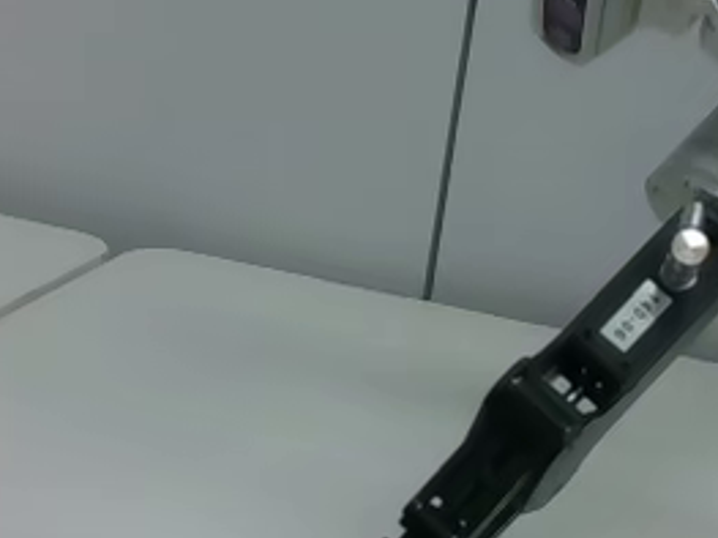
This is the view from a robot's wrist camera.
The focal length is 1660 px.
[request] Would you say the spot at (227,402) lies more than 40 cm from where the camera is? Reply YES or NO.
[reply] YES
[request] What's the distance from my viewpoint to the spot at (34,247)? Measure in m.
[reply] Approximately 0.859 m.
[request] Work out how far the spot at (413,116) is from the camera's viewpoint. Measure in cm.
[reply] That's 87.2 cm.
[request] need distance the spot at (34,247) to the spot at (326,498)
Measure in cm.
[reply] Around 31.3 cm.
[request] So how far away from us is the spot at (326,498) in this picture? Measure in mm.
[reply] Approximately 606 mm.
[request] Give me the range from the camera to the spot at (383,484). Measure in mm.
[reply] The camera is 624 mm from the spot at (383,484).
